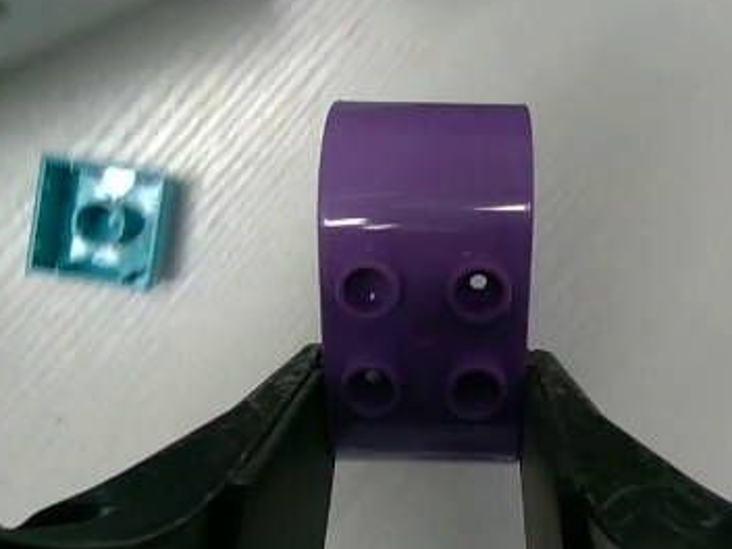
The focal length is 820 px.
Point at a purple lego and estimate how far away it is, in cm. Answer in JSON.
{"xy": [425, 190], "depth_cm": 11.9}
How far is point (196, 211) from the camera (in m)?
0.24
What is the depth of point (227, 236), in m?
0.24
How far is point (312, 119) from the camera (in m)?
0.24
